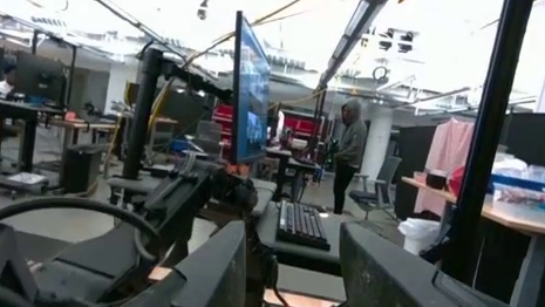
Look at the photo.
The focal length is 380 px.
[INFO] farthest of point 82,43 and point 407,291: Point 82,43
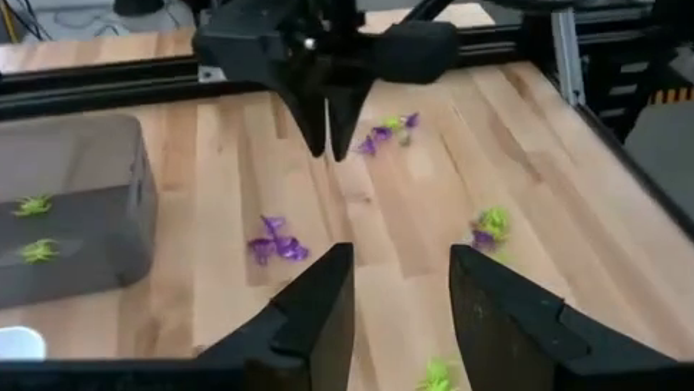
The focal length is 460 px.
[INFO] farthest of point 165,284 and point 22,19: Point 22,19
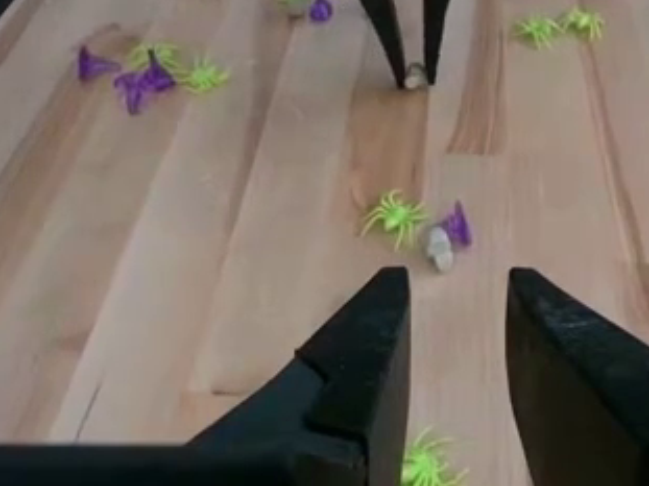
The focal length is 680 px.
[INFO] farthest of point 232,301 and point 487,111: Point 487,111
